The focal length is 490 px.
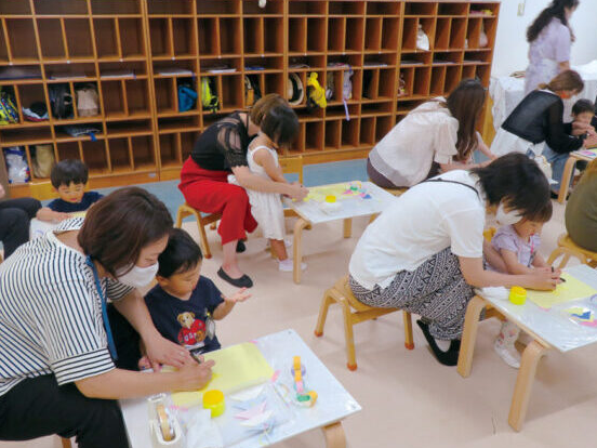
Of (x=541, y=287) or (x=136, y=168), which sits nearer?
(x=541, y=287)

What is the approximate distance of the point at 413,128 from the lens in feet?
10.6

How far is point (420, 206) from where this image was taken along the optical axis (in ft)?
6.12

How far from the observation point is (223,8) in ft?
14.4

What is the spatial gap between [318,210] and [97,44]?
2714mm

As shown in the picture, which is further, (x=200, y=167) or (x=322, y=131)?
(x=322, y=131)

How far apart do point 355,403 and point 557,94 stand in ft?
10.6

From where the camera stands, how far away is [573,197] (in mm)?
2517

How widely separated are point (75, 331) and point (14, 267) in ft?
0.74

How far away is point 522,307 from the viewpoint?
5.88ft

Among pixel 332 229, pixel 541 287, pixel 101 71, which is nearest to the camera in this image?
pixel 541 287

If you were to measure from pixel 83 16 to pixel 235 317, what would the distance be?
2730 mm

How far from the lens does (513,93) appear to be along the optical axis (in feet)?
17.2

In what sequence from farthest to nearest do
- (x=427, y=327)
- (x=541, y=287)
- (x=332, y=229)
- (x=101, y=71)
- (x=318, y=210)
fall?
(x=101, y=71) → (x=332, y=229) → (x=318, y=210) → (x=427, y=327) → (x=541, y=287)

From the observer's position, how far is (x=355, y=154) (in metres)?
5.16

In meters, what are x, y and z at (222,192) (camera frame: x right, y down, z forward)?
(-0.44, -0.18, 2.83)

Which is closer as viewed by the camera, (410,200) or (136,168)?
(410,200)

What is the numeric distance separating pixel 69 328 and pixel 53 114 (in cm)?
341

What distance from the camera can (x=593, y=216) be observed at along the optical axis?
7.86ft

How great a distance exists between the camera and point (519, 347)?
2266 millimetres

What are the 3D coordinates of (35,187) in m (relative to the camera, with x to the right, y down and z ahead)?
(-1.37, -0.19, 2.51)

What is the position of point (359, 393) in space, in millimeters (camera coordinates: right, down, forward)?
(244, 679, 1990)

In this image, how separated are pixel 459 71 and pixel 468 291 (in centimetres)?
410
